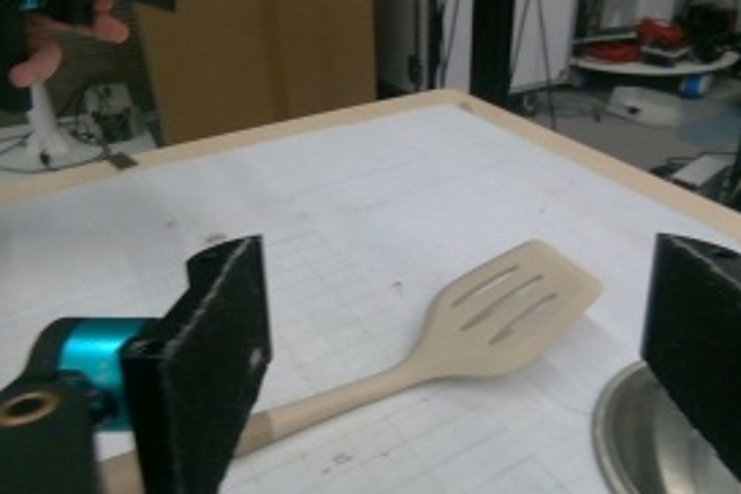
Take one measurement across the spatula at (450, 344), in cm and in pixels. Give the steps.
Actual size: about 17.4 cm
Edges: (306, 427), (582, 270)
Size in pixels = sqrt((582 - 306)^2 + (427 - 270)^2) = 318 px
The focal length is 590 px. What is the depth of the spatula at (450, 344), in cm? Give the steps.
Depth = focal length * actual size / size in pixels = 590 * 17.4 / 318 = 32.3 cm
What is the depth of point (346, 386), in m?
0.319
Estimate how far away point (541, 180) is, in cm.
53.2
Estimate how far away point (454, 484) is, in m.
0.267
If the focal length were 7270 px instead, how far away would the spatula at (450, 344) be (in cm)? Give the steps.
Depth = focal length * actual size / size in pixels = 7270 * 17.4 / 318 = 397.8 cm
